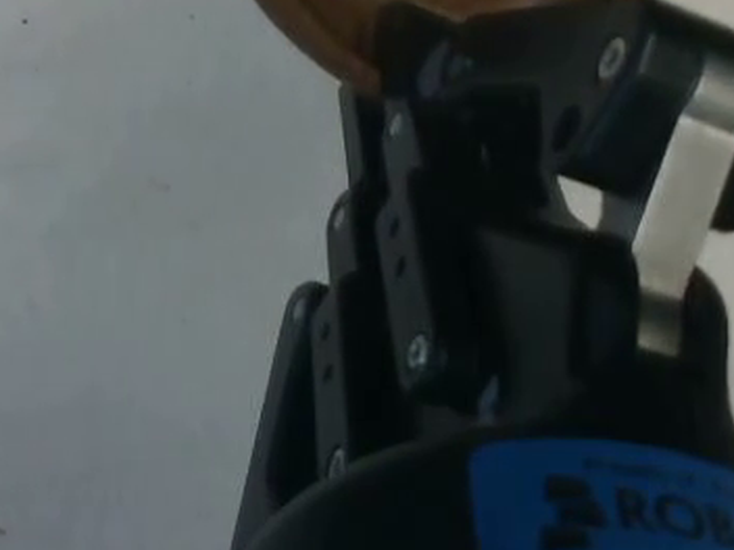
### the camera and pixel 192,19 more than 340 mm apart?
yep

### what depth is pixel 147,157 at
~468 mm

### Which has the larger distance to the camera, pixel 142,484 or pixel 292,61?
pixel 142,484

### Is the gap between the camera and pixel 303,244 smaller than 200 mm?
nope

